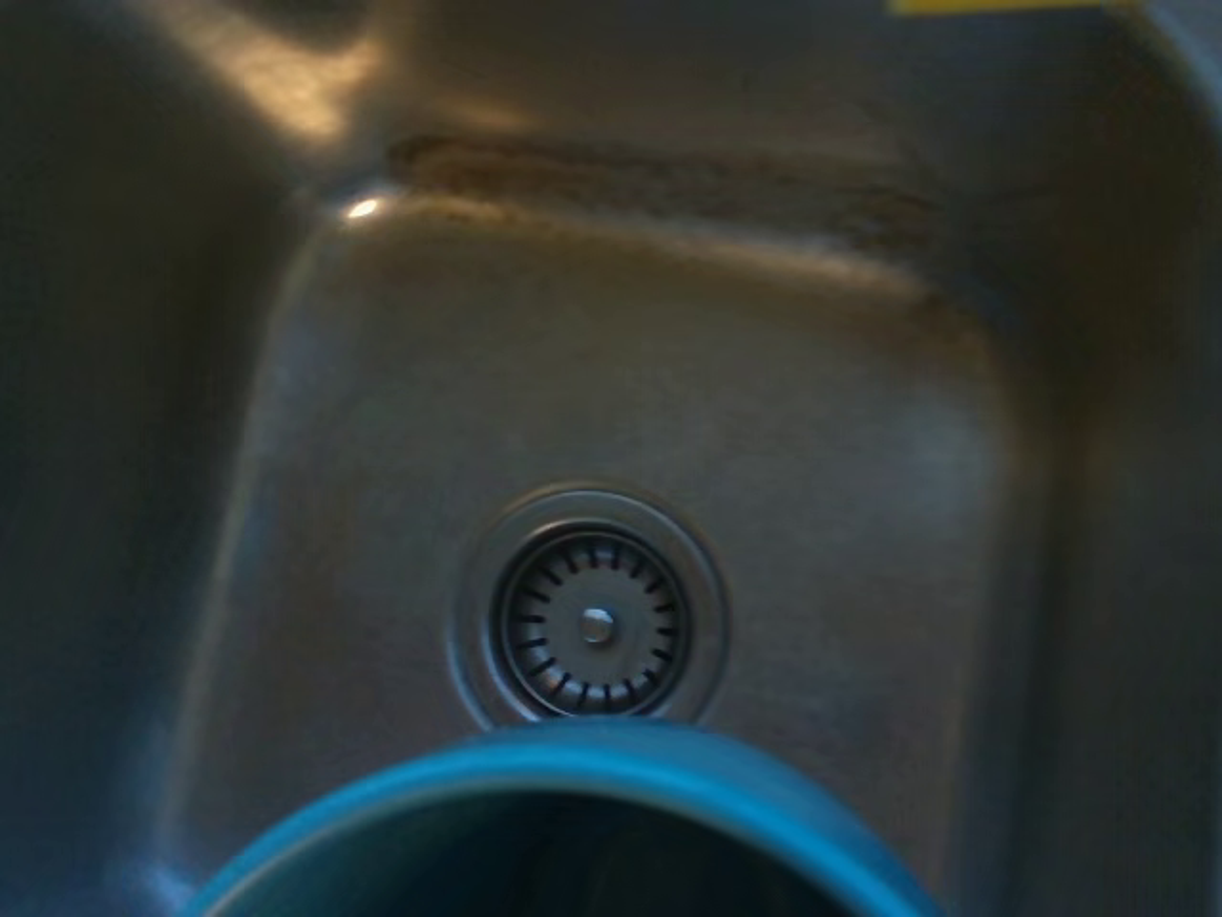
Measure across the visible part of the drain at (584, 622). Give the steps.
Actual size: about 6.4 cm
Edge pixels: (501, 622), (686, 622)
Size in the image = 686 - 501 = 185 px
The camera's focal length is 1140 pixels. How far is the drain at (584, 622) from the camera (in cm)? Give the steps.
Depth = focal length * actual size / size in the image = 1140 * 6.4 / 185 = 39.4 cm
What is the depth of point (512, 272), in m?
0.402
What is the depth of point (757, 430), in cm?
38.2
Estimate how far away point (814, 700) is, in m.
0.369
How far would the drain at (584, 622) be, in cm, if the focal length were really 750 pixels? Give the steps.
Depth = focal length * actual size / size in the image = 750 * 6.4 / 185 = 25.9 cm
